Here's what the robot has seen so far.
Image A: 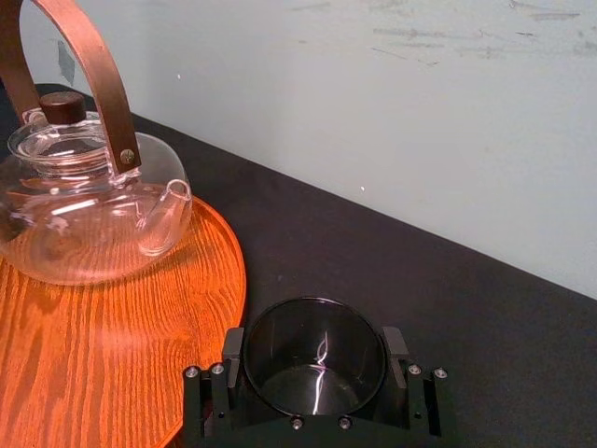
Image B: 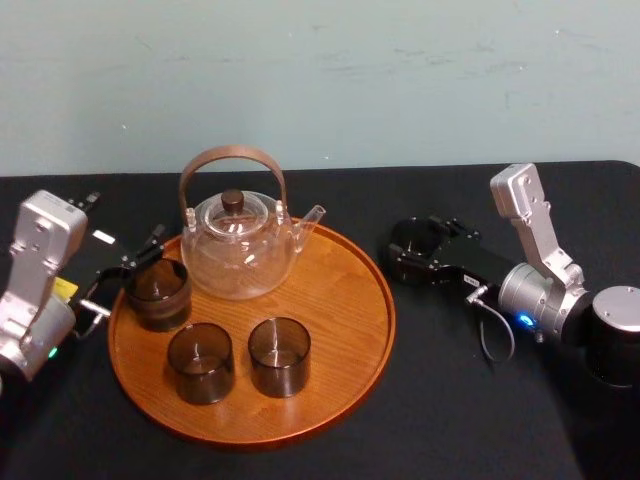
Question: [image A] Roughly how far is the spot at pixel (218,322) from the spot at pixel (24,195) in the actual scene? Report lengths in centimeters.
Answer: 15.7

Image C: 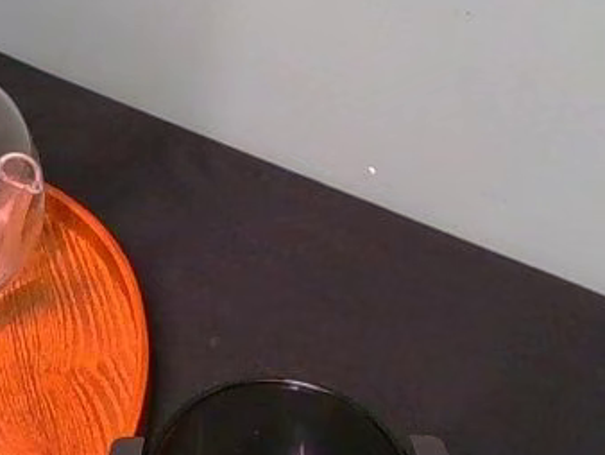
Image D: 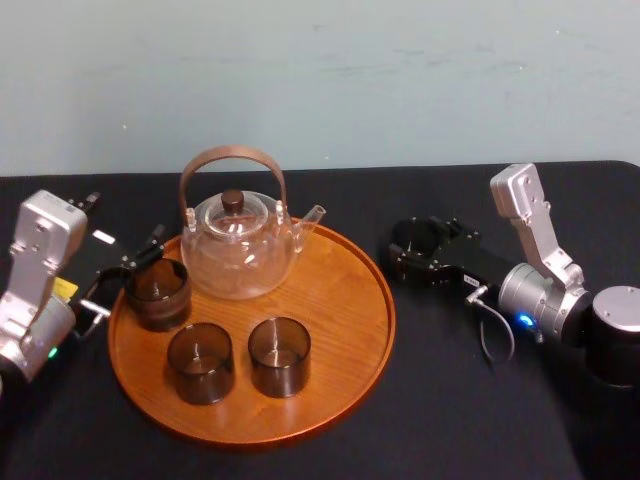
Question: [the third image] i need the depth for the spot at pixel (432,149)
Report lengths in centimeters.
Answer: 37.0

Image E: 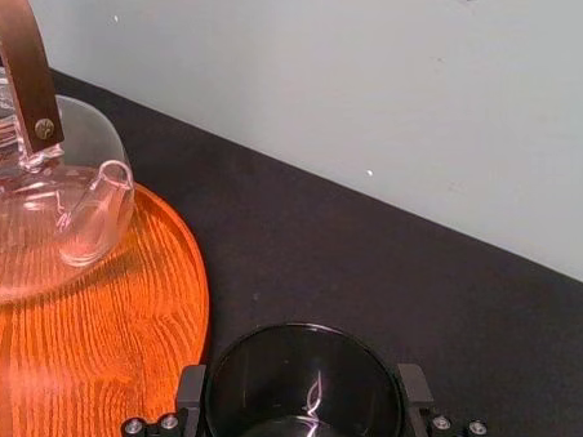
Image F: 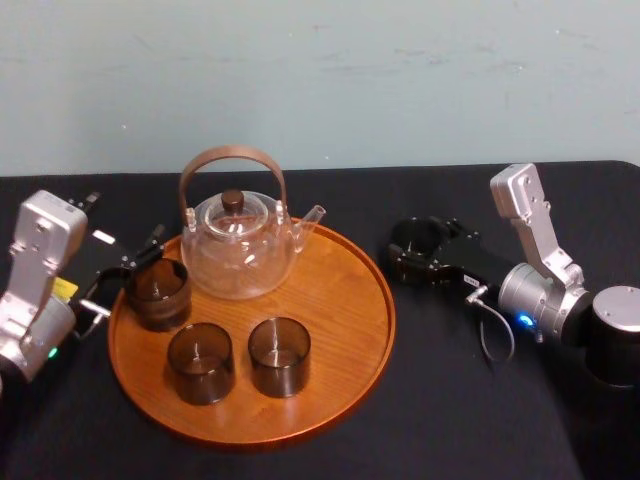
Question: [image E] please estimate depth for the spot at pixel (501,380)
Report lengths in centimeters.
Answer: 25.1

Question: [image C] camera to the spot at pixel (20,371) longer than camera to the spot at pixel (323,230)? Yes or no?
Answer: no

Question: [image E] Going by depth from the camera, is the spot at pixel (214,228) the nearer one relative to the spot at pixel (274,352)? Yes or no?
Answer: no

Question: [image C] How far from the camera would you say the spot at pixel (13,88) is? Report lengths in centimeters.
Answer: 50.2

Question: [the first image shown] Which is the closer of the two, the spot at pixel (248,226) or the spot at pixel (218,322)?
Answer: spot at pixel (218,322)

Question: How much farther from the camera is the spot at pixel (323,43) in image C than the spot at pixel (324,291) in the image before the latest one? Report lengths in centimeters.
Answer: 8.1

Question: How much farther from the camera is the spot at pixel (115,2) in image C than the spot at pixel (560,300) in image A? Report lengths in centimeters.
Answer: 17.0

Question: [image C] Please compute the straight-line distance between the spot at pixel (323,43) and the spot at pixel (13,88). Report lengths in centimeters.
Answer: 25.2

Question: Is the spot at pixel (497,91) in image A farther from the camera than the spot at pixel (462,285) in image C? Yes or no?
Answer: no

